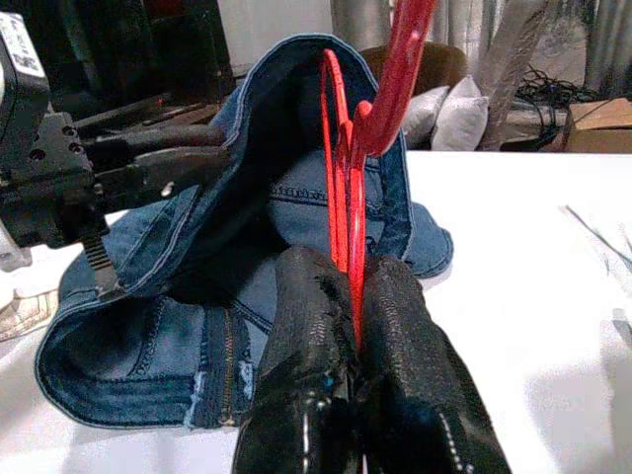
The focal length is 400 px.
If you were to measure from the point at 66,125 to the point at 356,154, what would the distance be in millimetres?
179

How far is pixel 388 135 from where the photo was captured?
0.070 metres

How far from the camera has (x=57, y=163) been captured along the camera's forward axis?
0.629 feet

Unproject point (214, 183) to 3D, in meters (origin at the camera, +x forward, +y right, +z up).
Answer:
(0.239, -0.061, 0.031)

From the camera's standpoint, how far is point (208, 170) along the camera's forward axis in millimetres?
231

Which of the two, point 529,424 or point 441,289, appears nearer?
point 529,424

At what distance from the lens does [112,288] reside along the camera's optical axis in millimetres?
228

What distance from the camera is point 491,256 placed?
36.9 centimetres

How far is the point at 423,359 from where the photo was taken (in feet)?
0.197

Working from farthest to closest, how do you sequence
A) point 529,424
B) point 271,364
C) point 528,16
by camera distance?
point 528,16 > point 529,424 > point 271,364

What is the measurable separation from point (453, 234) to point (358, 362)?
370 mm

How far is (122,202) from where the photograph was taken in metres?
0.225

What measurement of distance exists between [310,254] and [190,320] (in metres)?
0.232

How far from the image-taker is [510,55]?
44.02 inches

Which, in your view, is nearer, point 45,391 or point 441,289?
point 45,391

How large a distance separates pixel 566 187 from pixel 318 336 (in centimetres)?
50.3

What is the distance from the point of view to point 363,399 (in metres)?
0.060

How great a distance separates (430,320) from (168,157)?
0.619ft

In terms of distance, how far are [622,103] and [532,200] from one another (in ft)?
3.381

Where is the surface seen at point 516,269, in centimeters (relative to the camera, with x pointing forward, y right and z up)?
(34.7, 17.5, -3.1)

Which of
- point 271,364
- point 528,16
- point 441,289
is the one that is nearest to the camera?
point 271,364

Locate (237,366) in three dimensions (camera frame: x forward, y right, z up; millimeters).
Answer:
(266, -53, -89)

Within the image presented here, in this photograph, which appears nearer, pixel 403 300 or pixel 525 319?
pixel 403 300
